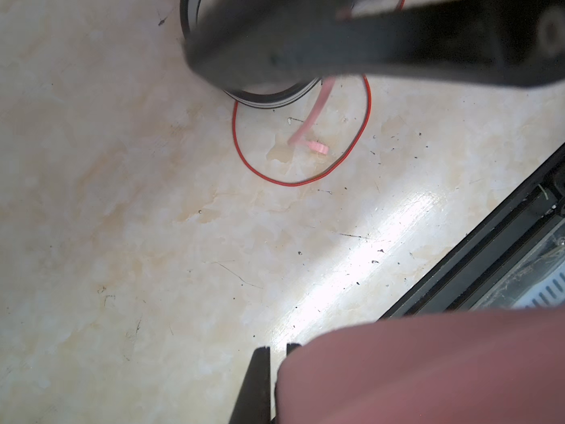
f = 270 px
Say the depth of point <235, 123>. In centimetres, please. Just the number.
Answer:
31.3
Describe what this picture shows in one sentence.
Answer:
A pale, mottled surface scattered with dark specks is seen from above, with a thin red loop, a pink strip and a dark round-edged object near the top, a black-framed object at the right, and a blurry pink shape in the lower right corner.
What's the as-the-crow-flies distance from point <68, 402> to the point located at <261, 99> in centimetres? Just the number.
Answer:
39.3
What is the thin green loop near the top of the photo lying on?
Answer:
The thin loop is red, not green, and it lies on a pale, mottled surface.
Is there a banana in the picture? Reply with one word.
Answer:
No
Who's closer to the camera, point <393, 162> or the point located at <261, 99>?
Answer:
point located at <261, 99>
